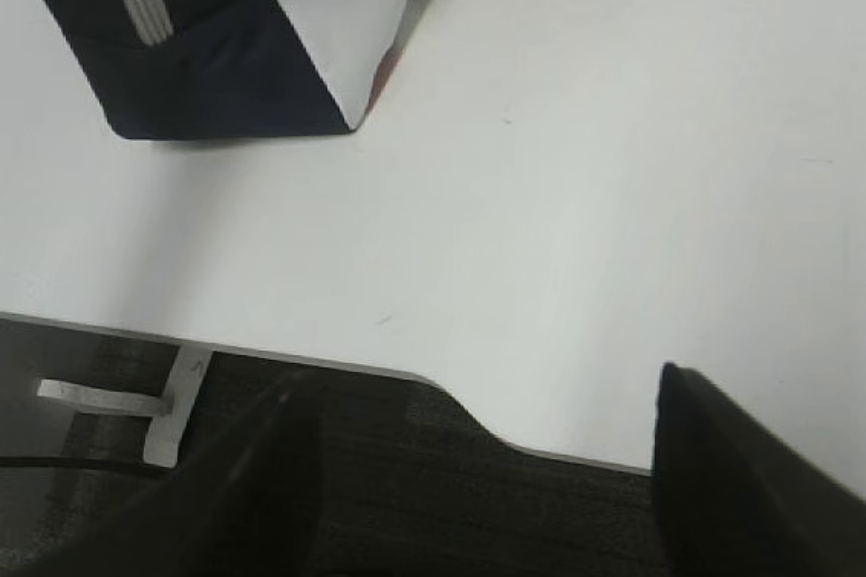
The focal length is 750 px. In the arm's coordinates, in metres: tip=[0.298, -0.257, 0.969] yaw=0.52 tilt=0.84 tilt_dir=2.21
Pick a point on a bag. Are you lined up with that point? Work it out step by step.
Bag: pixel (208, 34)
Spot straight below the gripper: (577, 568)
Gap right in the image ≈ -0.148 m
Gap up in the image ≈ 0.221 m
Image right, in the arm's axes = (cos(yaw), sin(yaw)) = (cos(0.52), sin(0.52)) = (0.868, 0.497)
Image up, in the arm's axes = (-sin(yaw), cos(yaw)) = (-0.497, 0.868)
Move = gap right · image right + gap up · image up = -0.148 · (0.868, 0.497) + 0.221 · (-0.497, 0.868) = (-0.238, 0.118) m
New position = tip + move = (0.298, -0.257) + (-0.238, 0.118) = (0.060, -0.139) m
Distance to move = √((-0.238)² + 0.118²) = 0.266 m
Lined up (within 0.02 m)? 0.266 ≥ 0.02, so no
